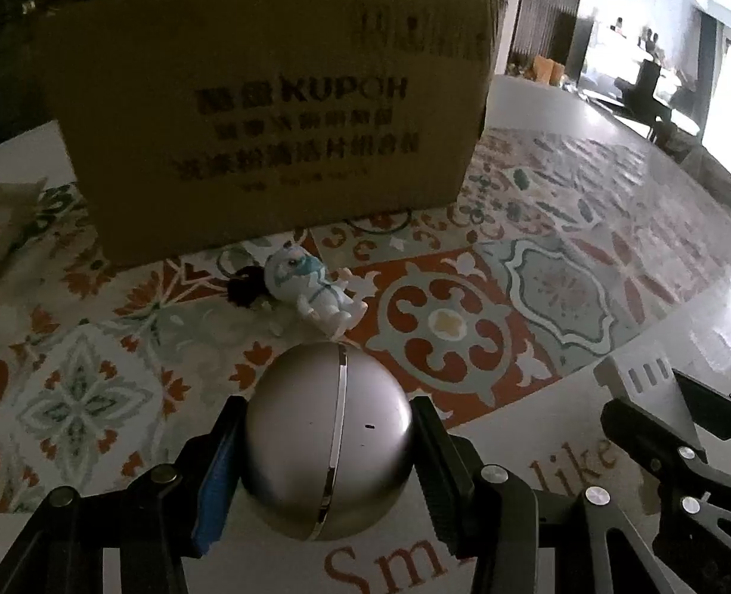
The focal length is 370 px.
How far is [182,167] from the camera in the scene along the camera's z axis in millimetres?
151

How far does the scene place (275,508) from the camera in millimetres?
82

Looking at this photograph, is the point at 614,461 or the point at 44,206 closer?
the point at 614,461

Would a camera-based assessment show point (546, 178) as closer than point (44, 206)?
No

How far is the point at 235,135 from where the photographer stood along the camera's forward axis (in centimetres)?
15.2

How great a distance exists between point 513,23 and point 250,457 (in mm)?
3046

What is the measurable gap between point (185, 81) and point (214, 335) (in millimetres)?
117

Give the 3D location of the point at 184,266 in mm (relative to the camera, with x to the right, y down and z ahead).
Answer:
(-101, -18, 188)

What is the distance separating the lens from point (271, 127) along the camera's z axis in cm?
15.6

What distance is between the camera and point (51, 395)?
124mm

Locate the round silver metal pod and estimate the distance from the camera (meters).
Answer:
(327, 441), 0.088 meters

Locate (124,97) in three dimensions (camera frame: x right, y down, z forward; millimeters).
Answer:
(-98, -86, 112)

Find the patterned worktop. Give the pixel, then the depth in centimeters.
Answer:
(541, 276), 21.7 centimeters

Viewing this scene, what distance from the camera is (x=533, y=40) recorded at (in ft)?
6.908

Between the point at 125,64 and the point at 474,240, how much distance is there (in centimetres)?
21.6

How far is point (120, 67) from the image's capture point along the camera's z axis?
102 millimetres

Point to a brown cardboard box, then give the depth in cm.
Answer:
[266, 120], 15.3 cm

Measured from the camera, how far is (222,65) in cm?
12.3

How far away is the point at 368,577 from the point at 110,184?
0.201 meters

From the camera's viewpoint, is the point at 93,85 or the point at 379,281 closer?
the point at 93,85
